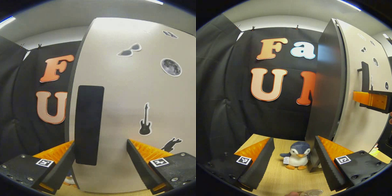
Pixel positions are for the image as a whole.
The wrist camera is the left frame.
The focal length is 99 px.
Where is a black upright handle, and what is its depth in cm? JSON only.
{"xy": [88, 125], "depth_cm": 12.4}
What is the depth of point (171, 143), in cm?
14.5
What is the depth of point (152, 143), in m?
0.149
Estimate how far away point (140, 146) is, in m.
0.117
